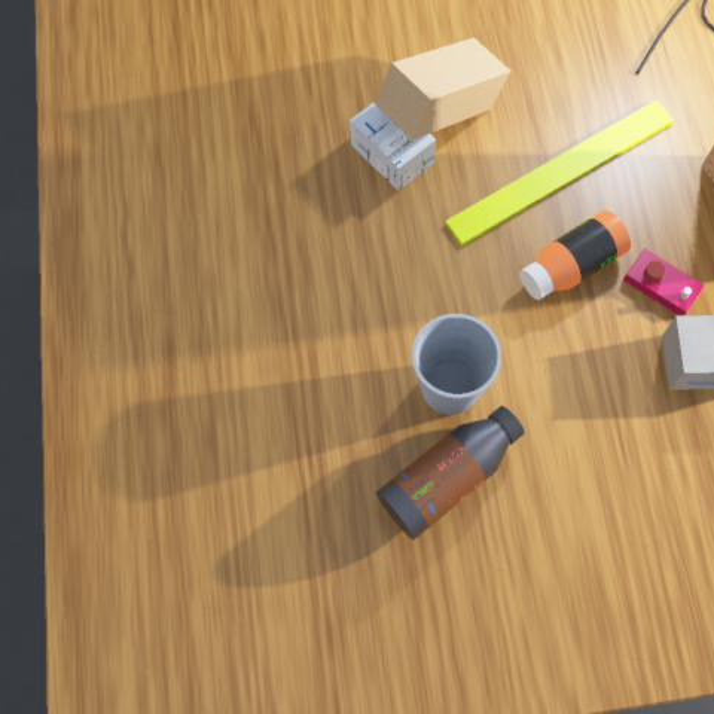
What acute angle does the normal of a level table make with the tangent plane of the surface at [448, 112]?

0 degrees

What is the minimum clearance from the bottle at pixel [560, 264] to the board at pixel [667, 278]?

0.4 inches

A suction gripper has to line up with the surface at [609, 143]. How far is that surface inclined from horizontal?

0 degrees

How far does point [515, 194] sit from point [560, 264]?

3.9 inches

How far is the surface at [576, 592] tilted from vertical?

90 degrees

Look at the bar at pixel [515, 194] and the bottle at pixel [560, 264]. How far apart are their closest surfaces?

1.9 inches

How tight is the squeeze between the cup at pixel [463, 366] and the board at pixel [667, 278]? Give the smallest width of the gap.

6.3 inches

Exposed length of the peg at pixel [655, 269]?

0.4 inches

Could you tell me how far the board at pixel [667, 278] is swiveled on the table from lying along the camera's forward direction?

48 degrees

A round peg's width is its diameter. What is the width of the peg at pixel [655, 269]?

0.6 inches

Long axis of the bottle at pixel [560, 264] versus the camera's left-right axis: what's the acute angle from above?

33 degrees

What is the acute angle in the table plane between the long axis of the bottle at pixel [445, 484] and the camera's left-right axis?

38 degrees

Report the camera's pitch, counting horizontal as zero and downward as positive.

70 degrees

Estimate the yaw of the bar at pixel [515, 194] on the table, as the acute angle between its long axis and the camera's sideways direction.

32 degrees

